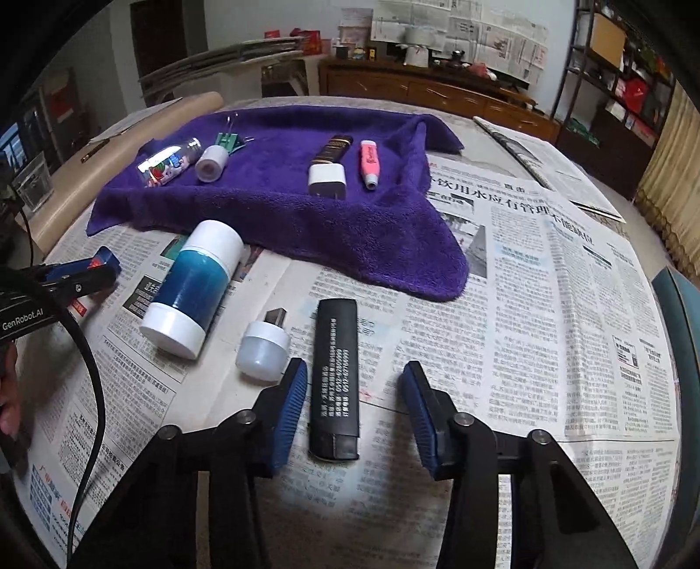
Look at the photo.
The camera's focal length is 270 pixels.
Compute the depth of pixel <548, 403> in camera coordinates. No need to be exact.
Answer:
12 cm
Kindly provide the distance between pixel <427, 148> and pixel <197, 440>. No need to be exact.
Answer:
34 cm
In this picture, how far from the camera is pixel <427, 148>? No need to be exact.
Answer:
28 cm
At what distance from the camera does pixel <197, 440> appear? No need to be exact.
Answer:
7 cm
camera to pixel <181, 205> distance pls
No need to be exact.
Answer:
16 cm
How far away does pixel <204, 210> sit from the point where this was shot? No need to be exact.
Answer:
16 cm
